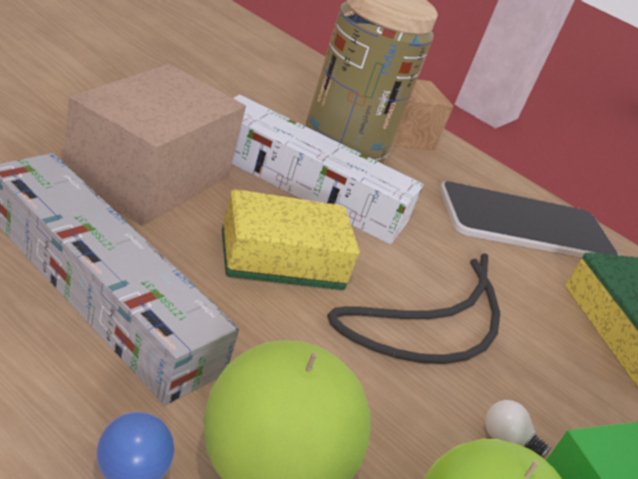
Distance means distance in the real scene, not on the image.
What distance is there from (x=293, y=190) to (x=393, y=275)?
0.112 metres

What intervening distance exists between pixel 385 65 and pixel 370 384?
27.1 centimetres

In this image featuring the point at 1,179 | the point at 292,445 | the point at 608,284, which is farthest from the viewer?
the point at 608,284

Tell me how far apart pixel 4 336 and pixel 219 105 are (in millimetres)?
232

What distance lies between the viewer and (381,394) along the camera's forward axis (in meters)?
0.456

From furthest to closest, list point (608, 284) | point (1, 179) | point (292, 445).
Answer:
point (608, 284)
point (1, 179)
point (292, 445)

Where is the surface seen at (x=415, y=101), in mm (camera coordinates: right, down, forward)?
(91, -131, 711)

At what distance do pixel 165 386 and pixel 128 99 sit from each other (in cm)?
22.3

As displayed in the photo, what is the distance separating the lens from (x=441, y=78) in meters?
2.881

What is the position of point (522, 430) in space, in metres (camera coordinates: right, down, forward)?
(0.119, 0.111, 0.436)

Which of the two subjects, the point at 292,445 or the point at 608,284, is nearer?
the point at 292,445

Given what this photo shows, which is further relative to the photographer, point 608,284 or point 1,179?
point 608,284

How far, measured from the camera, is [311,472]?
332 millimetres

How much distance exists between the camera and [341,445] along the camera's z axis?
337 millimetres

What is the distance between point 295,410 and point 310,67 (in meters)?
0.571

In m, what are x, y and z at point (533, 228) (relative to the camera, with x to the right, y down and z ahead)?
(0.191, -0.010, 0.665)

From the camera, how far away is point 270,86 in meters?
0.767

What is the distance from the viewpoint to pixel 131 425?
34.5cm

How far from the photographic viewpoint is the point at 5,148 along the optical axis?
55.2 cm

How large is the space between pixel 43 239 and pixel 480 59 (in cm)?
233.7

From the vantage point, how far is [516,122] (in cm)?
273.8

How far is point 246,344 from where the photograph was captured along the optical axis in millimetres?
459
